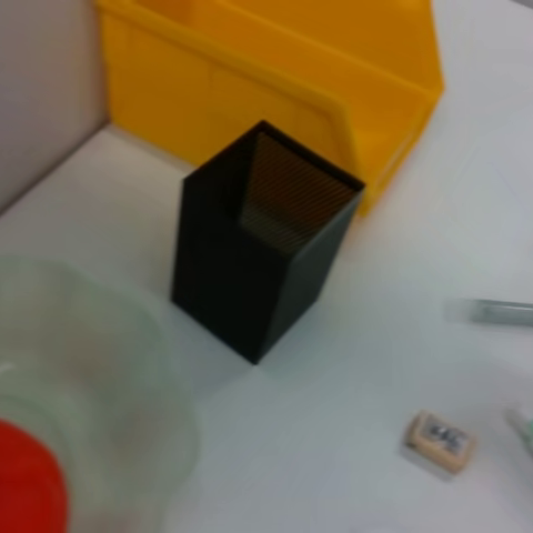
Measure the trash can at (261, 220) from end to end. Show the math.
Physical size ≈ 12.3 cm
Edge pixels: (199, 321), (307, 148)
Size in pixels = √((307 − 199)² + (321 − 148)²) = 204 px
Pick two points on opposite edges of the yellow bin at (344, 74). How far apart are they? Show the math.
Physical size ≈ 23.6 cm
Edge pixels: (110, 106), (434, 106)
Size in pixels = 434 − 110 = 324 px
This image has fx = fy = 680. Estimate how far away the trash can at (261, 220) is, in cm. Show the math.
Distance from the camera = focal length × physical size / size in pixels = 680 × 12.3 / 204 = 41.0 cm
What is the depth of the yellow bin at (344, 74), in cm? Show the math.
Distance from the camera = focal length × physical size / size in pixels = 680 × 23.6 / 324 = 49.5 cm
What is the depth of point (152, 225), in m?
0.473
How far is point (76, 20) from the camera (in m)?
0.436
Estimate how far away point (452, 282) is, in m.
0.466
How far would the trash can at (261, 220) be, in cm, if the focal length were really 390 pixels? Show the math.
Distance from the camera = focal length × physical size / size in pixels = 390 × 12.3 / 204 = 23.5 cm
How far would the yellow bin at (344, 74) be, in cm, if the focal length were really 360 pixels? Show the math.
Distance from the camera = focal length × physical size / size in pixels = 360 × 23.6 / 324 = 26.2 cm
